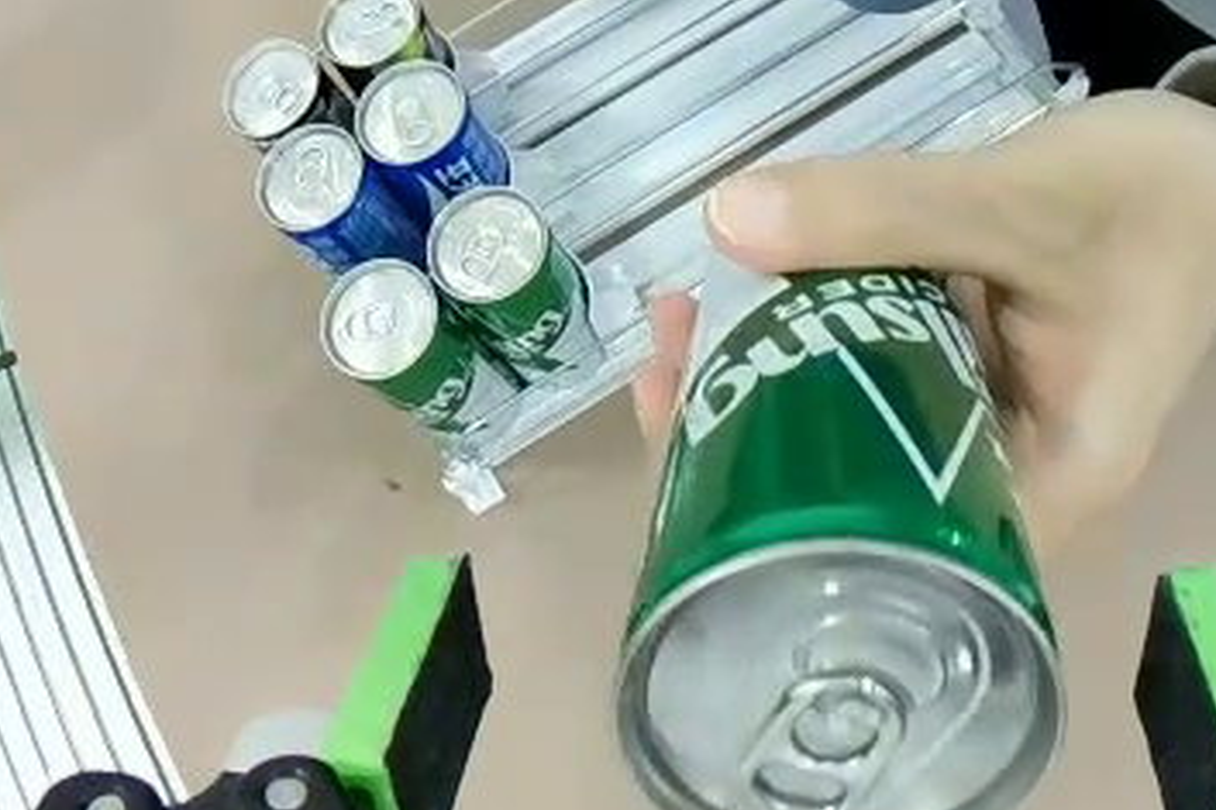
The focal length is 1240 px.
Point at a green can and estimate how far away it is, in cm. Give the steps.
Position in the image: (384, 329)
Opposite edges: (368, 385), (447, 319)
Apparent size = √((447 − 368)² + (385 − 319)²) = 103 px
True size ≈ 4.3 cm
Distance = focal length × true size ÷ apparent size = 1240 × 4.3 ÷ 103 = 51.8 cm
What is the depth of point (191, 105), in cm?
70.6
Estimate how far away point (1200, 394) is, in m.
0.594
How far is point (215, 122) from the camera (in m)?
0.700
